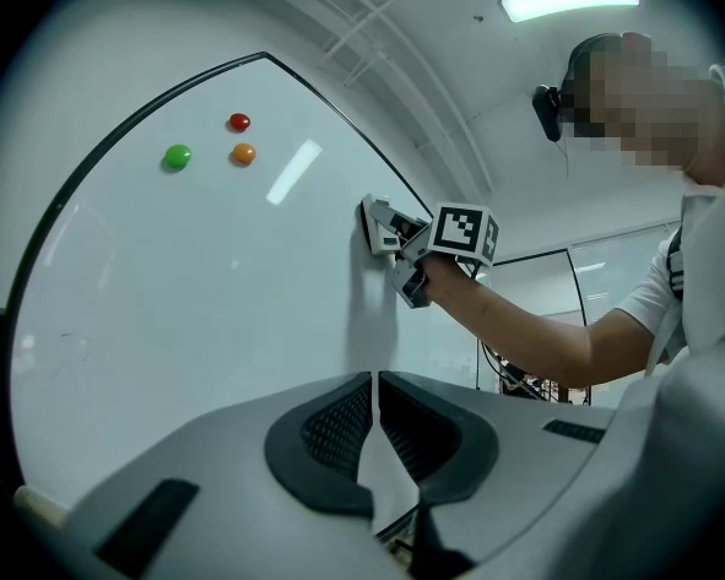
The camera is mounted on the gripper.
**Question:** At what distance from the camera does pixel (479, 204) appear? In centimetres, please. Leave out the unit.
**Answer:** 226

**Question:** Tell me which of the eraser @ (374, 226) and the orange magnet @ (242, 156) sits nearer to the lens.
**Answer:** orange magnet

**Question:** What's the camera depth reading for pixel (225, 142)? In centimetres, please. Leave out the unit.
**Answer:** 17

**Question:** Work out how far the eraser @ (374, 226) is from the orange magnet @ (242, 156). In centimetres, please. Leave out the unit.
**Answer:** 22

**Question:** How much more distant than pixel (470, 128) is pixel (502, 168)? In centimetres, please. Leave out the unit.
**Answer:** 31

